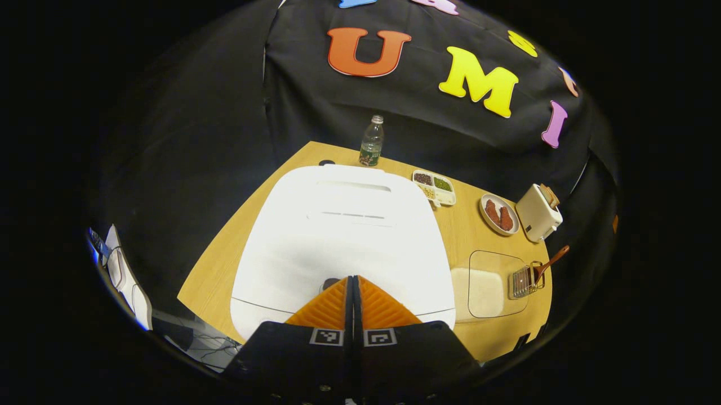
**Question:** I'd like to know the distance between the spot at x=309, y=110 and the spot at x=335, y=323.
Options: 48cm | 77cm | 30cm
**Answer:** 77cm

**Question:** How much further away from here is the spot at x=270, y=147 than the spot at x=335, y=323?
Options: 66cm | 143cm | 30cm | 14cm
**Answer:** 66cm

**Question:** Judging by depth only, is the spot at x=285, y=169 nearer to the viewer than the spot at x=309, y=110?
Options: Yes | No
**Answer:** Yes

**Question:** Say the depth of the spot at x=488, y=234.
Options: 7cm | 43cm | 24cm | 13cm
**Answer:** 43cm

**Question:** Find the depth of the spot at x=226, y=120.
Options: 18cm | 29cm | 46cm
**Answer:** 46cm

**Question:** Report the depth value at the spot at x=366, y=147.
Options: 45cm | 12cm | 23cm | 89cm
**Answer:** 45cm

